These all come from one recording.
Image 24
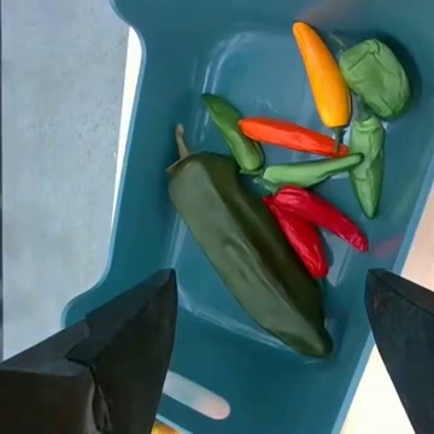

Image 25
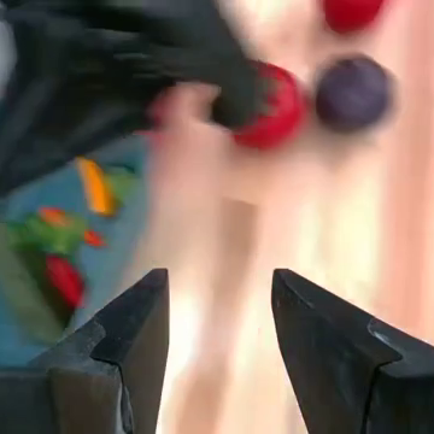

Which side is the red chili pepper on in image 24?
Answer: Right.
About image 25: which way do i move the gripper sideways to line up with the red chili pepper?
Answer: Left.
